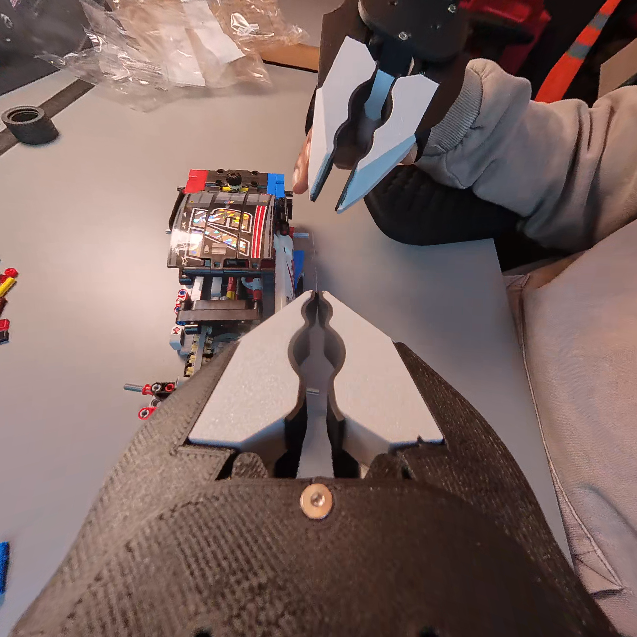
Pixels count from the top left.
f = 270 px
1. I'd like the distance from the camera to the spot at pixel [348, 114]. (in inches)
roughly 6.3 inches
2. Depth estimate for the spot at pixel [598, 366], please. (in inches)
roughly 7.7 inches
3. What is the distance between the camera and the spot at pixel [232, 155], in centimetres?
roughly 35.0 centimetres
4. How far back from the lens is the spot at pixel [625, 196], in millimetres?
roughly 262 millimetres
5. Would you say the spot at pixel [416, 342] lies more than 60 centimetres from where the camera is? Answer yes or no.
no
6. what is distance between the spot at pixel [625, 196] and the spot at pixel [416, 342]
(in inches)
roughly 10.1 inches
